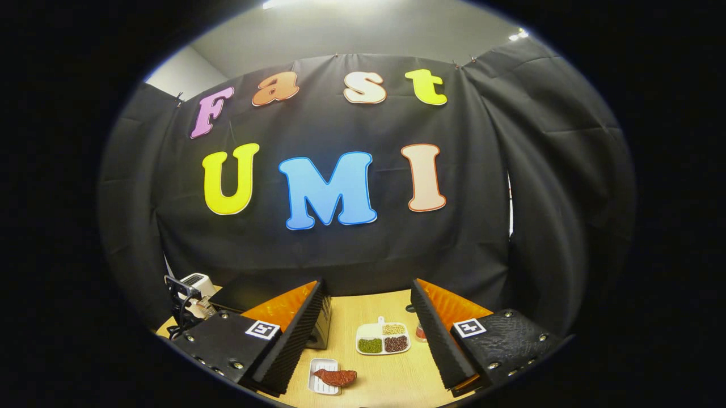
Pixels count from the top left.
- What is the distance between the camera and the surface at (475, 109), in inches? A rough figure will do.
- It's 24in away.
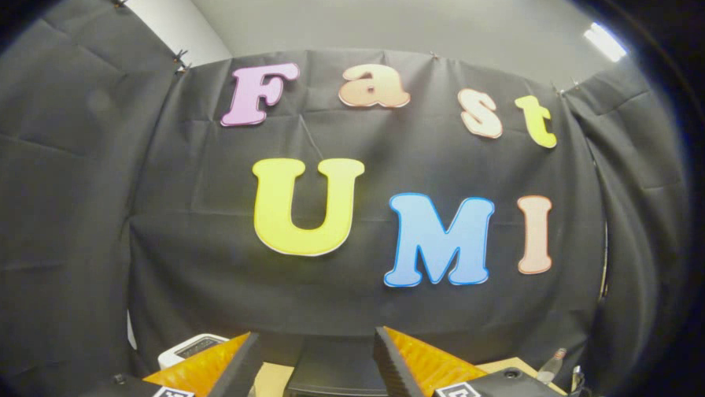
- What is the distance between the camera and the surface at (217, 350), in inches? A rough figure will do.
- It's 4in away.
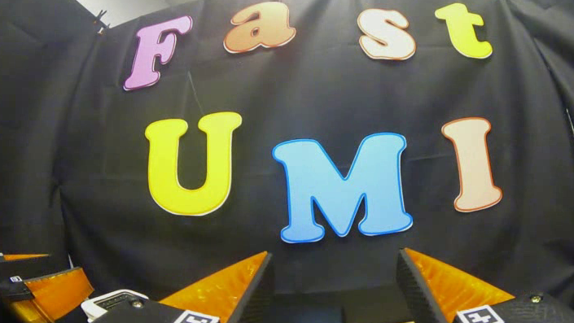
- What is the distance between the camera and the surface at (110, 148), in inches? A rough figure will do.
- It's 28in away.
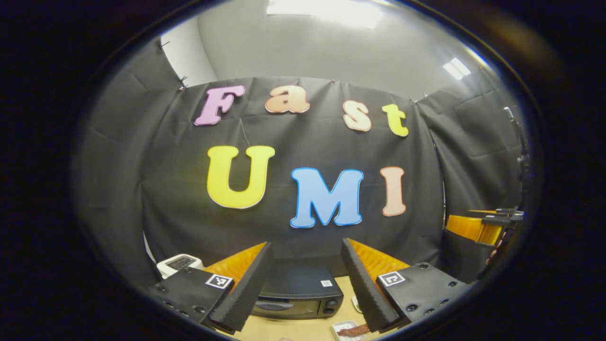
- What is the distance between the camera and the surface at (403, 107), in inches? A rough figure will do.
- It's 33in away.
